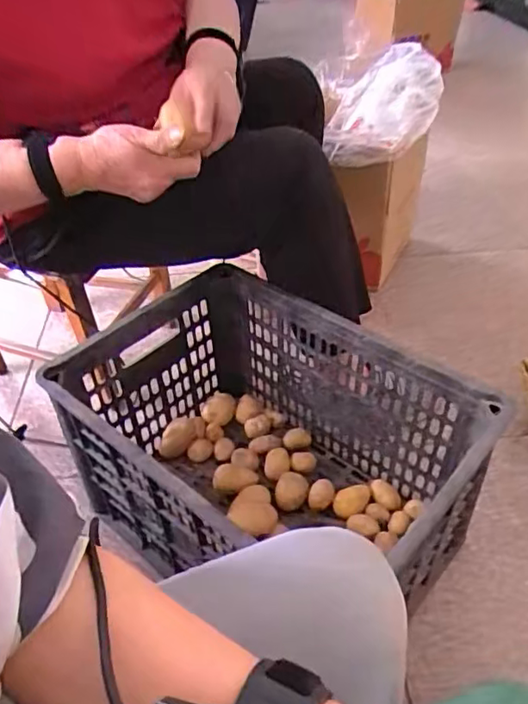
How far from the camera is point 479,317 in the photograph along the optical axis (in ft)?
4.183

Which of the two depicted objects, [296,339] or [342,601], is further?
[296,339]

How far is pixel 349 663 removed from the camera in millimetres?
315

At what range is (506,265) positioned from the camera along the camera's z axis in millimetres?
1353

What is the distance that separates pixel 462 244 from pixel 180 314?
100.3 cm

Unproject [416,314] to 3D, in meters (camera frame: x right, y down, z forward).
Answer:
(0.352, -0.087, 1.292)

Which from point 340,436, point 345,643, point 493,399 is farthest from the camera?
point 340,436

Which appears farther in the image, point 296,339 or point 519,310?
point 519,310

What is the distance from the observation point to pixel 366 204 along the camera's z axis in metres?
1.131

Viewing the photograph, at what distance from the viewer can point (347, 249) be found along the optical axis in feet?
2.823

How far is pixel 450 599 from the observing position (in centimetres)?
76.8

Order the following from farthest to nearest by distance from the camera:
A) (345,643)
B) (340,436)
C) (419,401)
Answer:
(340,436)
(419,401)
(345,643)

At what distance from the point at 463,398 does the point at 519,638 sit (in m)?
0.336

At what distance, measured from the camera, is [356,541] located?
374 millimetres

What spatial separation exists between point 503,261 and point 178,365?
90.7 cm

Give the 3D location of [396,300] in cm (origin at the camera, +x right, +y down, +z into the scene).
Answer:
(31.1, -12.1, 131.5)

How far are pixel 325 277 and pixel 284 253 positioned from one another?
0.291 feet

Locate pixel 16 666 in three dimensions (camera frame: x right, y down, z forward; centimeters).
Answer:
(-12.2, 15.5, 27.8)

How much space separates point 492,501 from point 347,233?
1.562 ft

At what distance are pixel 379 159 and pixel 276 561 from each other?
89.0 cm

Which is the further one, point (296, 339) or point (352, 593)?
point (296, 339)

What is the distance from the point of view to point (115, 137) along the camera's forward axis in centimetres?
57.9

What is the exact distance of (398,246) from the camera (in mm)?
1343
